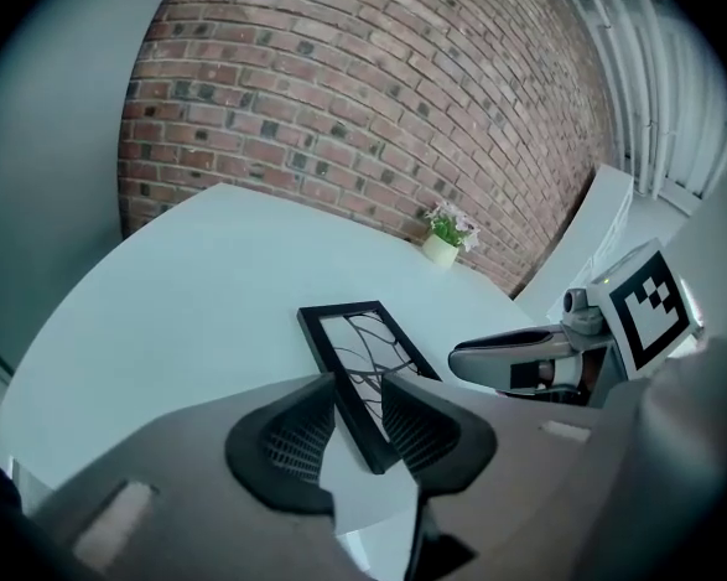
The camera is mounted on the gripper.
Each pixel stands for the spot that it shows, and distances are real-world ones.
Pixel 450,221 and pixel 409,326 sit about 0.465 m from each other.
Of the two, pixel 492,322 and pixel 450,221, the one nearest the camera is pixel 492,322.
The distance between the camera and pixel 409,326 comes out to 0.255 m.
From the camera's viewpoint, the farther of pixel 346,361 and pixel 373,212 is pixel 373,212.
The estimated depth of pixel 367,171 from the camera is 0.490 m.
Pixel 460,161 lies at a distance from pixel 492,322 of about 0.534 m.
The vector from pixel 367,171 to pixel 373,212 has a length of 0.132 m.
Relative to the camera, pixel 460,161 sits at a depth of 0.529 m.
